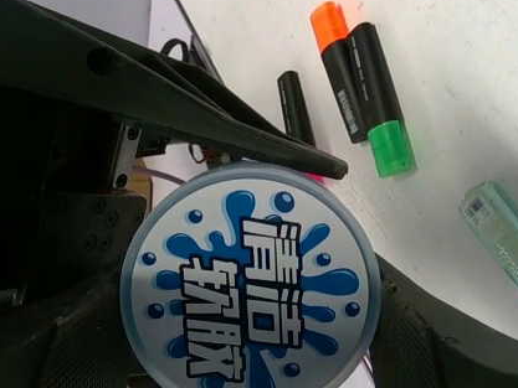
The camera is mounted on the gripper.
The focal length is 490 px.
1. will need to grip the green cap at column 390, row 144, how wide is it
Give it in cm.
approx. 2.4 centimetres
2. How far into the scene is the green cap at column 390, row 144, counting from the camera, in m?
approx. 0.316 metres
